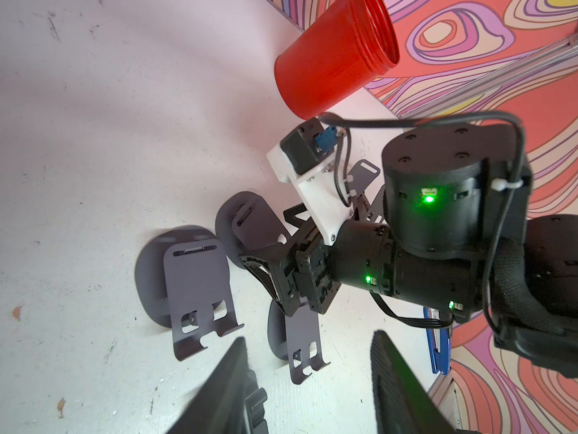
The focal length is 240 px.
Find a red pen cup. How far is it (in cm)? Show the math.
Location: (344, 51)
Endpoints: (278, 88), (390, 19)
Apparent size = √((390 - 278)² + (88 - 19)²) = 132 px
True size ≈ 18.5 cm
Distance = focal length · true size / apparent size = 240 · 18.5 / 132 = 33.6 cm
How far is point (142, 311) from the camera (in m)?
0.197
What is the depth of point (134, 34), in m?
0.234
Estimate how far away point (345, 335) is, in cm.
38.3
